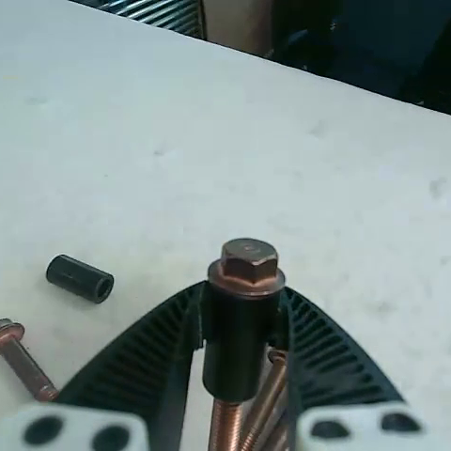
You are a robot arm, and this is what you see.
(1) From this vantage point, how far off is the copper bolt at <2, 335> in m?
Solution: 0.220 metres
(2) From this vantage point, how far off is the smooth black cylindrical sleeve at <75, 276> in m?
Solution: 0.240 metres
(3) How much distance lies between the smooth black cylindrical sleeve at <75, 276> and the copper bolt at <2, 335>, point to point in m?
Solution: 0.046 metres
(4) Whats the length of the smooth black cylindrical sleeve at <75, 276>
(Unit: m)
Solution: 0.038 metres
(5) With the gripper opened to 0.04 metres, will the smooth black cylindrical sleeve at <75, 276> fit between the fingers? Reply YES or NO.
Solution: YES
